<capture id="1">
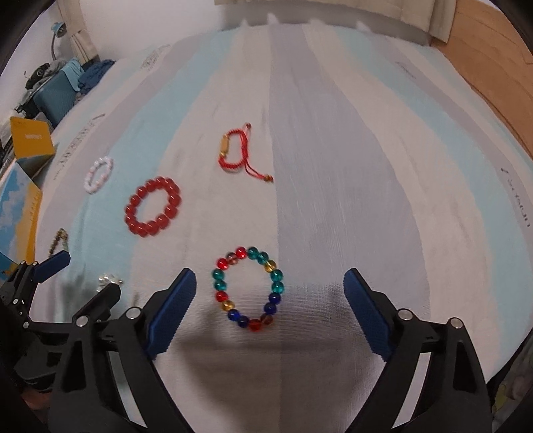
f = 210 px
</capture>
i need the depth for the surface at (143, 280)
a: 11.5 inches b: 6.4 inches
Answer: b: 6.4 inches
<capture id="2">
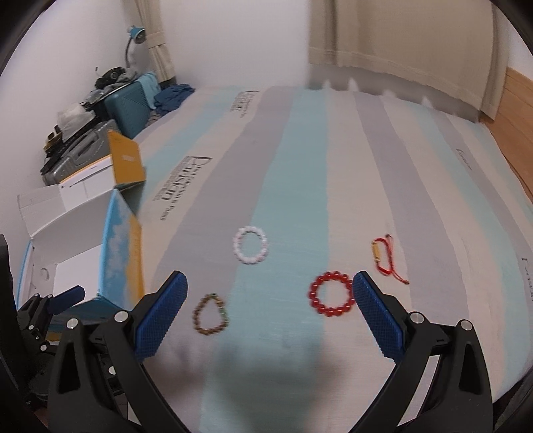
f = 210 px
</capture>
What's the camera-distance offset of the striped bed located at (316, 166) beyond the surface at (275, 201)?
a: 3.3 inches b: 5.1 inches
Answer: a: 3.3 inches
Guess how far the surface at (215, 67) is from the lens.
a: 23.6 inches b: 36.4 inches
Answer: b: 36.4 inches
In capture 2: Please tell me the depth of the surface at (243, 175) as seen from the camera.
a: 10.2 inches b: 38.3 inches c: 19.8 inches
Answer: c: 19.8 inches
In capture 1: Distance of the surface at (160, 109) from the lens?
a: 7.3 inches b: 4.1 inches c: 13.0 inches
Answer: c: 13.0 inches
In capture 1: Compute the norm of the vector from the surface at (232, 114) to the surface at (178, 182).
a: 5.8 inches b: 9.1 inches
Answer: a: 5.8 inches
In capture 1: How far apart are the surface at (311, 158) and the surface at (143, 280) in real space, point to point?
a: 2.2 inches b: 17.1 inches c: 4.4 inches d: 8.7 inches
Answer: d: 8.7 inches
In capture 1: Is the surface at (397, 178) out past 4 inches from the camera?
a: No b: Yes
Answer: b: Yes
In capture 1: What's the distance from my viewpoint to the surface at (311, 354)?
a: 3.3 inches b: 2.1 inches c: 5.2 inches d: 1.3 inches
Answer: c: 5.2 inches
